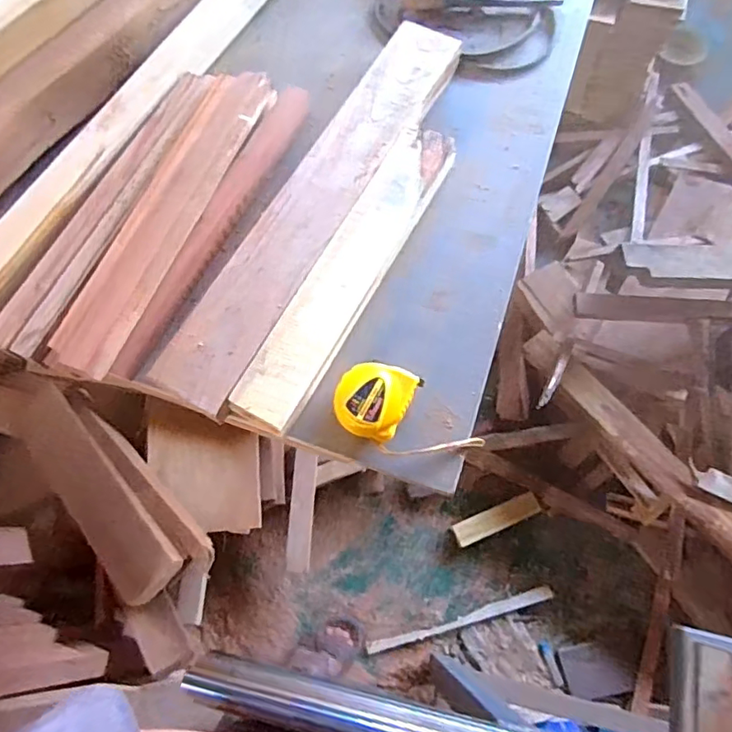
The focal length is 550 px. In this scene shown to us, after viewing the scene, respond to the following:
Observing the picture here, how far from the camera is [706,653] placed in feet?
1.967

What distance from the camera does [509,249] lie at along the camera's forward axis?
69.2cm

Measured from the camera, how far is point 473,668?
1284mm

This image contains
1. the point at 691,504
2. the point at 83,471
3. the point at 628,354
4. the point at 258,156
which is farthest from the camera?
the point at 628,354

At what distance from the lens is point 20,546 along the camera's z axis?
112.0cm

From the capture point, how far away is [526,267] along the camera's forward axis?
1.557 metres

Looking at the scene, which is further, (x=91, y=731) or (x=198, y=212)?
(x=198, y=212)

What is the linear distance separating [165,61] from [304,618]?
1.186 m

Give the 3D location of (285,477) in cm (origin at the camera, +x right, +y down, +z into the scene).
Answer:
(-19.1, 26.1, 130.5)

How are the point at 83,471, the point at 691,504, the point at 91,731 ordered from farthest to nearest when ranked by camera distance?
the point at 691,504 → the point at 83,471 → the point at 91,731

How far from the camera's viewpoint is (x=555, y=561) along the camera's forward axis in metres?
1.369

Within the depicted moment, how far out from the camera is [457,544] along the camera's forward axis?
53.81 inches

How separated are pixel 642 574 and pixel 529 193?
41.19 inches

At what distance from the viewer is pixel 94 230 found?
660 mm

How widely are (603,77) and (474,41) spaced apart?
113.7 centimetres

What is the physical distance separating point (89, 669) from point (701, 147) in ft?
7.438

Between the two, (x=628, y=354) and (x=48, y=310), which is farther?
(x=628, y=354)

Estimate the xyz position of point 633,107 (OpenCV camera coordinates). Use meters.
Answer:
(0.826, -0.801, 1.708)

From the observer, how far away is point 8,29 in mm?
754

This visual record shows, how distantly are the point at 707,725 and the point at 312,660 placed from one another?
33.25 inches

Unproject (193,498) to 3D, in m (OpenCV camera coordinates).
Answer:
(-0.363, 0.279, 1.160)

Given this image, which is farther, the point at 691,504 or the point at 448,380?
the point at 691,504

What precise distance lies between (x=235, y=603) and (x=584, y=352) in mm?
1049
